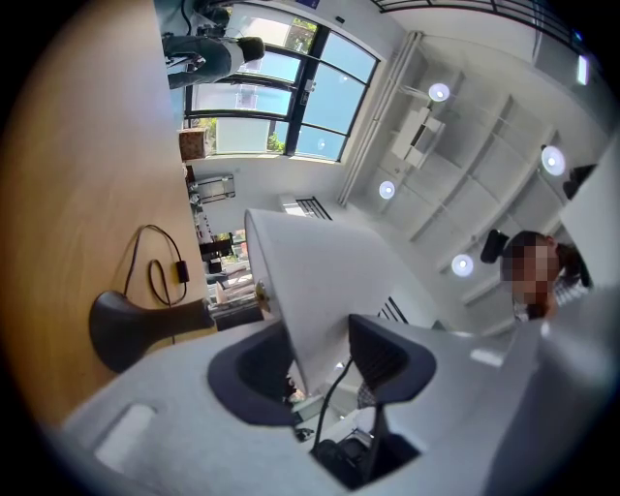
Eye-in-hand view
[INFO] point-to-point distance the shade wall at column 320, row 281–the spot at column 248, row 119 (feet): 12.5
[INFO] distance from camera to the shade wall at column 320, row 281 (feet): 0.3
[INFO] the spot at column 249, row 196 z-depth (feet): 11.3
[INFO] depth reading for the spot at column 260, row 139 (feet): 9.2
